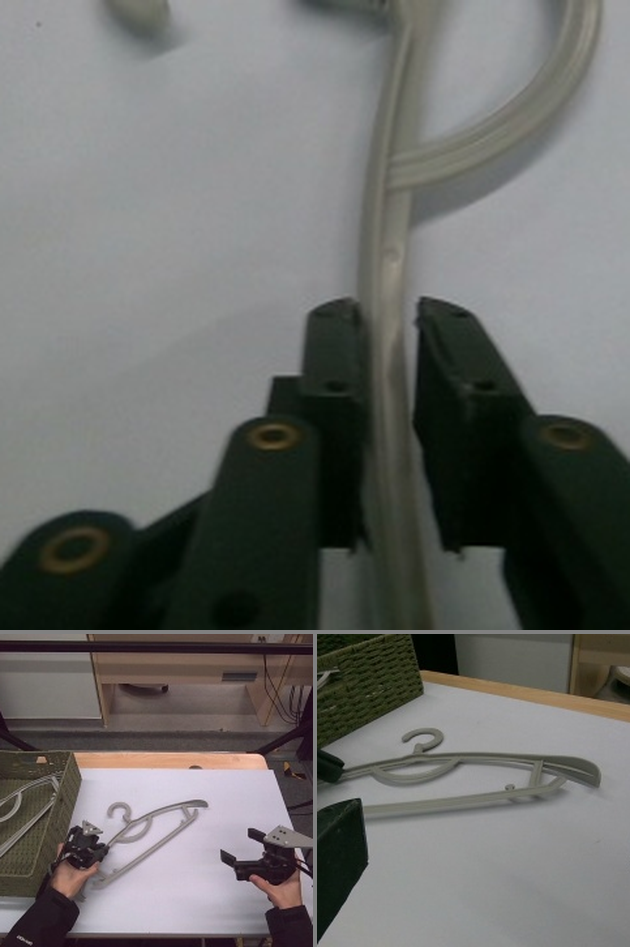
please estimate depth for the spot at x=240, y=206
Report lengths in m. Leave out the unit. 0.132
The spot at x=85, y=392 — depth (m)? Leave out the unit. 0.117
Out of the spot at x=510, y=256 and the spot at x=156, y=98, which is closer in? spot at x=510, y=256
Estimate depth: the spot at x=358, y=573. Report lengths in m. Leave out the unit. 0.087
